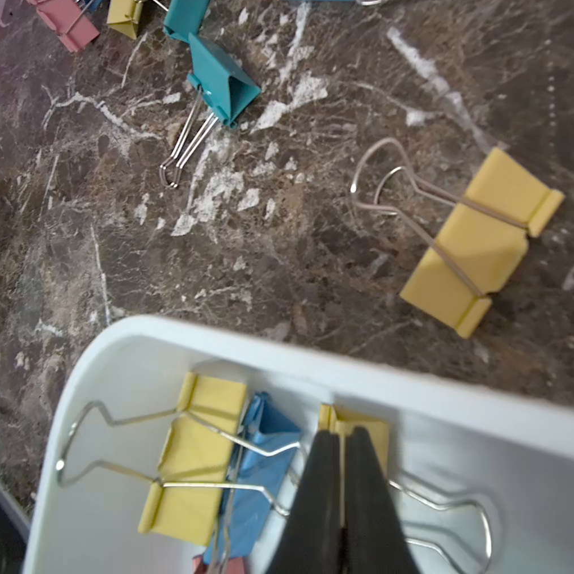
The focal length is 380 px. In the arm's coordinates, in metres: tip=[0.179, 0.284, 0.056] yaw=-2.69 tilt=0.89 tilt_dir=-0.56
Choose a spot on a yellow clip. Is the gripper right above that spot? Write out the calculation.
Yellow clip: pixel (126, 10)
Going straight down, the gripper lands at: (409, 421)
Error right in the image ≈ -0.187 m
Error up in the image ≈ 0.232 m
Image right, in the arm's axes = (cos(yaw), sin(yaw)) = (cos(-2.69), sin(-2.69)) = (-0.900, -0.436)
Image up, in the arm's axes = (-sin(yaw), cos(yaw)) = (0.436, -0.900)
Move = error right × image right + error up × image up = -0.187 × (-0.900, -0.436) + 0.232 × (0.436, -0.900) = (0.269, -0.127) m
Target = tip + move = (0.179, 0.284) + (0.269, -0.127) = (0.448, 0.157) m
Distance to move = √(0.269² + (-0.127)²) = 0.297 m
Lined up (within 0.02 m)? 0.297 ≥ 0.02, so no
